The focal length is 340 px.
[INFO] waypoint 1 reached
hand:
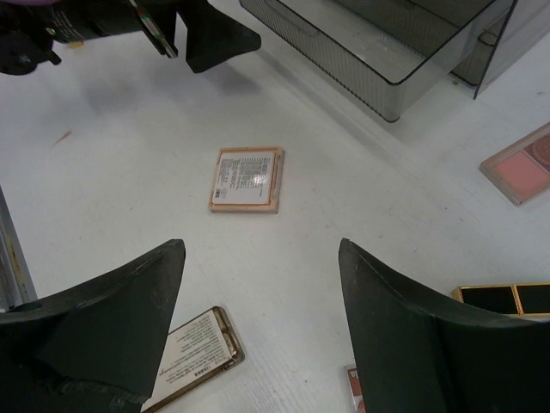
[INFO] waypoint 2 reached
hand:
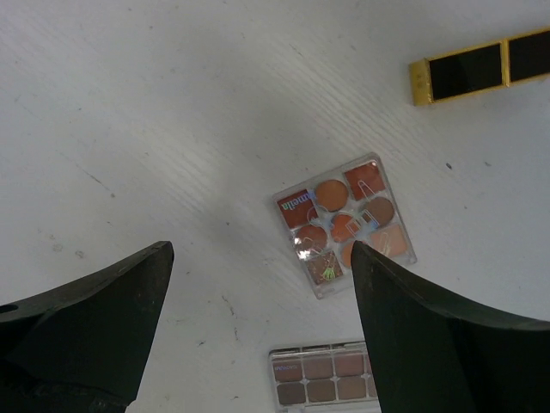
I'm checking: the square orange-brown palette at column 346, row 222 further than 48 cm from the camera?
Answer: no
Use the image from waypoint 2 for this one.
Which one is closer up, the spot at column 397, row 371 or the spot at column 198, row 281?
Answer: the spot at column 397, row 371
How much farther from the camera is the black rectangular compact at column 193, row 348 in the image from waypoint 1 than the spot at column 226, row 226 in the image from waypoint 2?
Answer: 7.9 cm
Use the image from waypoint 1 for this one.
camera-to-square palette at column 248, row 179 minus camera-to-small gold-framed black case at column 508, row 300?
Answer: roughly 10.4 cm
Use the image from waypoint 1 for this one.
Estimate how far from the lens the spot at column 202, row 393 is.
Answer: roughly 28.2 cm
